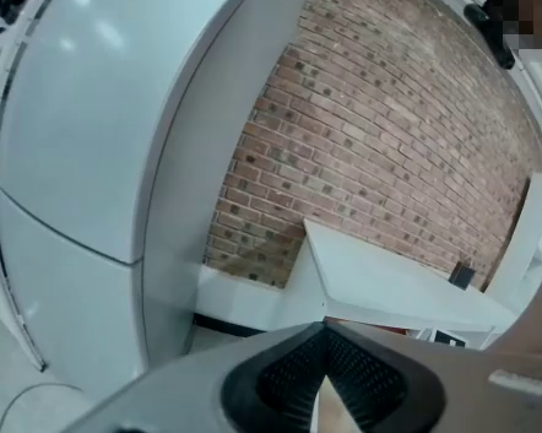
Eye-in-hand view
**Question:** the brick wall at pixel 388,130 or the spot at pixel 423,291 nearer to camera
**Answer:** spot at pixel 423,291

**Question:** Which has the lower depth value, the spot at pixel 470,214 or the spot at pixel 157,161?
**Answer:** spot at pixel 157,161

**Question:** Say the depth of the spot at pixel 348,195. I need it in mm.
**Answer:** 831

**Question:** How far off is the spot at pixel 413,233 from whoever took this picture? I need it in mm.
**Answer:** 844

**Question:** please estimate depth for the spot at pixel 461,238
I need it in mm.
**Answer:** 825

